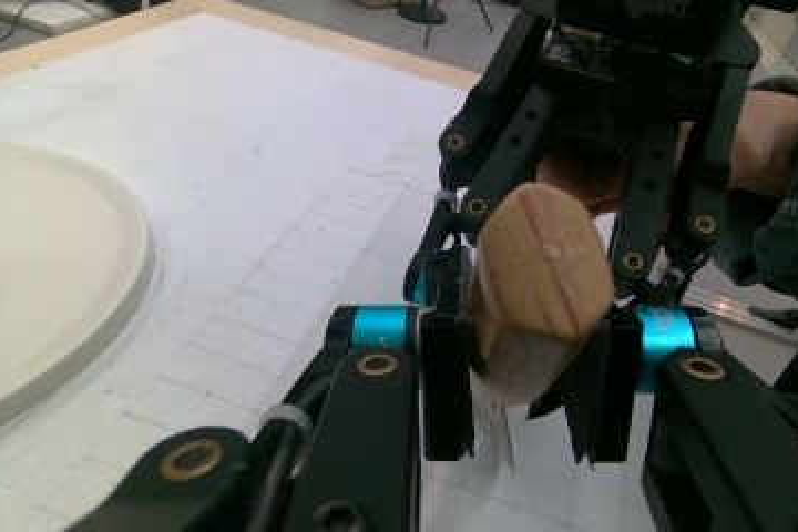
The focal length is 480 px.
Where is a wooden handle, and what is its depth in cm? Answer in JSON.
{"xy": [544, 282], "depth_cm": 7.5}
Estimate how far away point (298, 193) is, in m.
0.325
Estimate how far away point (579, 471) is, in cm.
22.1
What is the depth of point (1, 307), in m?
0.211
